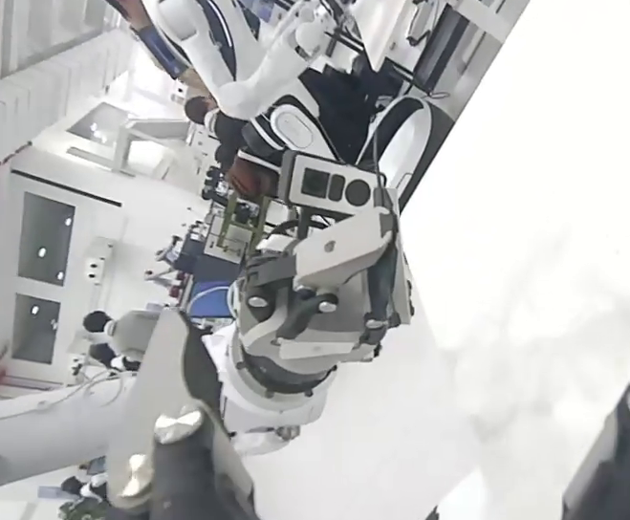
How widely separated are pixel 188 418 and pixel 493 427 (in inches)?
11.27

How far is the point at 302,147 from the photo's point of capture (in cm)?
171.9

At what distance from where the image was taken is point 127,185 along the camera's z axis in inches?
237.15

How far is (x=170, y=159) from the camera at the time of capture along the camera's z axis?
236.04 inches

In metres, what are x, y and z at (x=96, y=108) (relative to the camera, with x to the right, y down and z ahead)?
(-2.511, -1.816, 6.177)

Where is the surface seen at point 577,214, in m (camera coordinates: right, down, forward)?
(0.200, -0.035, 0.293)

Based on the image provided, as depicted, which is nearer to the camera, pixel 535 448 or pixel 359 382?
pixel 535 448

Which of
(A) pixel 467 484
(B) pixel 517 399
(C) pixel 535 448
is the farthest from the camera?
(A) pixel 467 484

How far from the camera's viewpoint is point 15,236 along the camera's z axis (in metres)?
6.060

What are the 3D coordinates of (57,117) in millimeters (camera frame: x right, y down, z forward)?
(-2940, -1690, 6219)

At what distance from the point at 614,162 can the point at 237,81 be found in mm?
1378

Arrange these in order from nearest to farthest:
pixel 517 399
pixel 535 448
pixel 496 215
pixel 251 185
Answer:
pixel 535 448, pixel 517 399, pixel 496 215, pixel 251 185

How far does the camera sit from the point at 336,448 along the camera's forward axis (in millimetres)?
2222

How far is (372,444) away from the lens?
187.9 centimetres

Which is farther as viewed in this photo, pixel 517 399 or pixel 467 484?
pixel 467 484

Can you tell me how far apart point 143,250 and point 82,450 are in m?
5.745

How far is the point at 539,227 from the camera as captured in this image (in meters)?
0.329

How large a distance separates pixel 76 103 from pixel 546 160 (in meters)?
6.945

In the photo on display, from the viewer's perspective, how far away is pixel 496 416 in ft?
0.998

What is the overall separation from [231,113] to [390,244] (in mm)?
1405

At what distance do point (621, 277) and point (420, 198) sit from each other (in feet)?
1.118

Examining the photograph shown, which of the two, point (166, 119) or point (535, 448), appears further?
point (166, 119)

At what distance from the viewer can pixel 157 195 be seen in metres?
6.046
